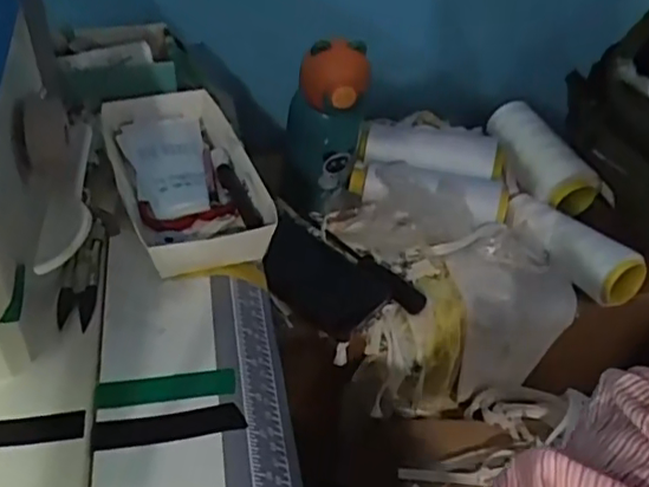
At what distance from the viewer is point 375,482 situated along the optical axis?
2.312 feet

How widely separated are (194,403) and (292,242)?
31.9cm

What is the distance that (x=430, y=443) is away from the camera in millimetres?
714

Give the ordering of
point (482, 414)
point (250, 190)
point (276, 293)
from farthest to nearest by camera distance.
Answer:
1. point (482, 414)
2. point (276, 293)
3. point (250, 190)

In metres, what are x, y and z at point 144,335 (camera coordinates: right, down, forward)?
(-0.109, 0.056, 0.398)

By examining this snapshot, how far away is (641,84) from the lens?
759mm

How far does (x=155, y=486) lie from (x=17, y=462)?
0.241 ft

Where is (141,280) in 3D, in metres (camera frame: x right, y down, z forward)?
(-0.120, 0.024, 0.431)

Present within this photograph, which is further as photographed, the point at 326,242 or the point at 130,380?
the point at 326,242

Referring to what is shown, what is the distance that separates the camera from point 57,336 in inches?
15.48

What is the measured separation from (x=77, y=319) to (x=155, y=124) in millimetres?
205

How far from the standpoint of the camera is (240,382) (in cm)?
38.0

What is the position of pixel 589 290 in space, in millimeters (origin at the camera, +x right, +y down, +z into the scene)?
(276, 49, 700)

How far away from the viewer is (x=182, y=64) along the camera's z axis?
0.585 metres

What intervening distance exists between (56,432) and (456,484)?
1.486ft

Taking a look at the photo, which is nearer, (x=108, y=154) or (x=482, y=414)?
(x=108, y=154)

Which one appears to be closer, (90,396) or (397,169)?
(90,396)

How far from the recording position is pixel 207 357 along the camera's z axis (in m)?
0.388

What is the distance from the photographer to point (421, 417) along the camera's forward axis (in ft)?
2.508

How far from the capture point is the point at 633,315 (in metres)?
0.736

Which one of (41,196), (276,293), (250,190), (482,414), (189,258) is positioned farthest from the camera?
(482,414)

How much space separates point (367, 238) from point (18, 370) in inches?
18.00

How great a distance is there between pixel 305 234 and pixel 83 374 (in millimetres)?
378
